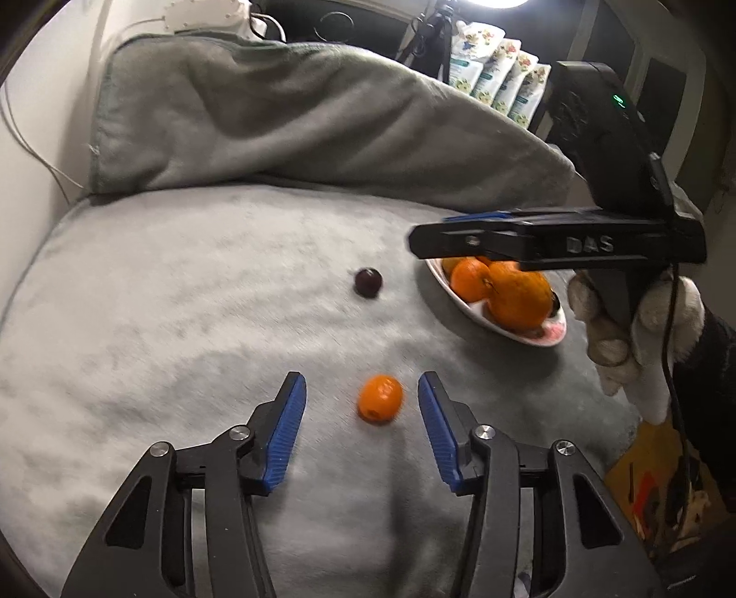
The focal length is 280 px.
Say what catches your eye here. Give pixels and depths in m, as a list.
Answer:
- cherry (369, 282): 0.222 m
- small orange (380, 398): 0.145 m

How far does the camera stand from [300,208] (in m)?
0.300

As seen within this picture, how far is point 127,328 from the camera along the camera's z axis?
139mm

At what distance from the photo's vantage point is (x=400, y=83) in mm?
272

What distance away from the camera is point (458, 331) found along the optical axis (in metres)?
0.227

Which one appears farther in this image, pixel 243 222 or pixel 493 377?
pixel 243 222

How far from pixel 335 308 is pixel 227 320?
0.079 m

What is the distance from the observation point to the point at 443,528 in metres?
0.111

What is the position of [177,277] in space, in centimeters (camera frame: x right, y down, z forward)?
(-14.2, -2.2, 18.4)

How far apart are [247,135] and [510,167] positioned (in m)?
0.422

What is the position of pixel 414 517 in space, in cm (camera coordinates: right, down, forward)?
(2.7, 10.9, 11.4)

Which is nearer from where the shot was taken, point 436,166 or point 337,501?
point 337,501

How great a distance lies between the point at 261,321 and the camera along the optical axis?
0.181 m

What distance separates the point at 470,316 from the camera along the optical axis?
0.219 m

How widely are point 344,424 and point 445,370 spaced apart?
0.281ft

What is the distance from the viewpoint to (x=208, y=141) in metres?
0.253

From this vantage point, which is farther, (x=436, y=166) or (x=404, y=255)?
(x=436, y=166)
